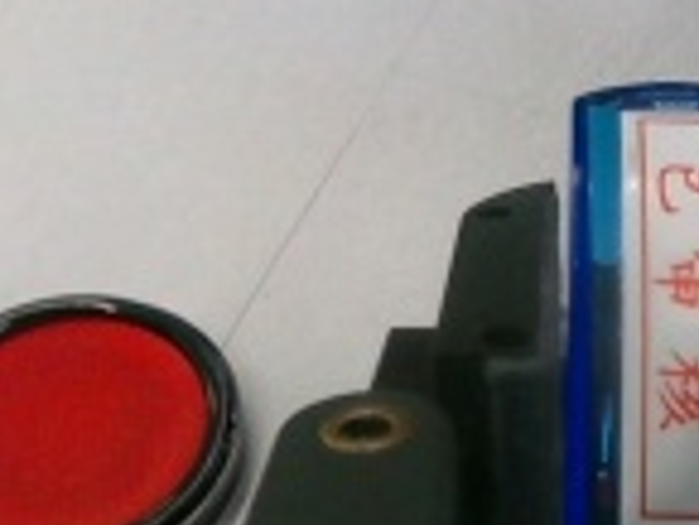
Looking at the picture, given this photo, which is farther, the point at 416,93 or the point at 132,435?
the point at 416,93

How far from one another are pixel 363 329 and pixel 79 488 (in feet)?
0.243

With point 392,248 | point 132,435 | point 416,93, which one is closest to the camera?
point 132,435

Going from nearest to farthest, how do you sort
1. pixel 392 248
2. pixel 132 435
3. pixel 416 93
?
pixel 132 435 < pixel 392 248 < pixel 416 93

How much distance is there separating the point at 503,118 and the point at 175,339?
118 millimetres

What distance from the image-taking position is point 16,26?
338 millimetres

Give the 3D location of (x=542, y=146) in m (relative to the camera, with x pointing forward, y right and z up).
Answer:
(0.300, 0.055, 0.033)

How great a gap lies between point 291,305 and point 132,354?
4.1 centimetres

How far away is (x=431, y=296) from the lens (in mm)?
267

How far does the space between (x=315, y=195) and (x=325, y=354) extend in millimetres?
52

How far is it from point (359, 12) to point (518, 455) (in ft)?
0.905

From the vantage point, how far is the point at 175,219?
0.945 ft

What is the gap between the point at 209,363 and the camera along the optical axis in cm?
24.3

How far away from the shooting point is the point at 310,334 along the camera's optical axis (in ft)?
0.859

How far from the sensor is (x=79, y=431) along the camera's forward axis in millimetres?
235

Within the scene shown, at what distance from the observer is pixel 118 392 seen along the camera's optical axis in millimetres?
240

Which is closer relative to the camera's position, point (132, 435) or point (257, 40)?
point (132, 435)

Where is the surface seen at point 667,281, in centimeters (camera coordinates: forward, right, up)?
(8.0, 2.5, -0.1)

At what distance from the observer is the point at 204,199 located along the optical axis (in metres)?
0.292

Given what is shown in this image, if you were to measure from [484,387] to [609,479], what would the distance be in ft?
0.043

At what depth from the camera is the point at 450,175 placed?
29.4cm

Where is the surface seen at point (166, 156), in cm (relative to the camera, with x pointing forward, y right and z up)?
(30.3, -4.7, 2.7)
